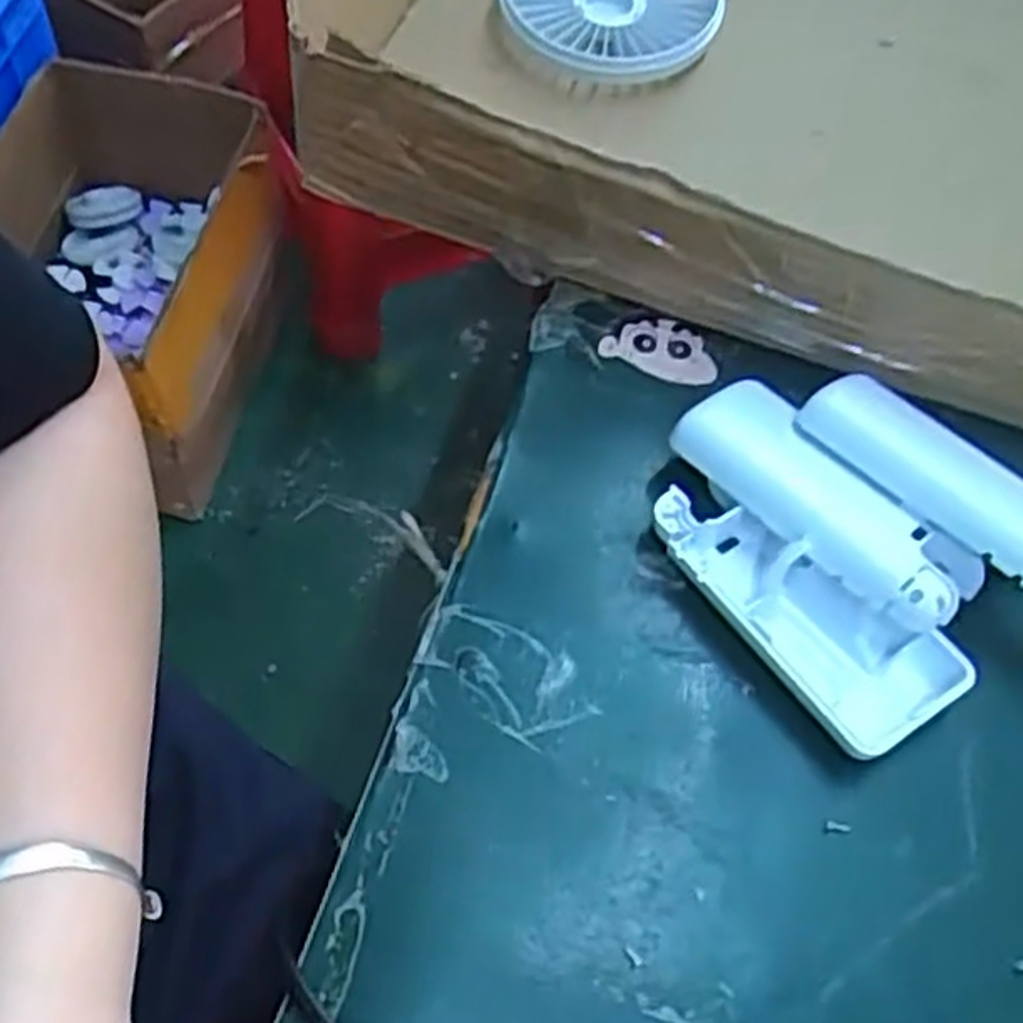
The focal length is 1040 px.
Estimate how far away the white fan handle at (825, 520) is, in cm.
31.6
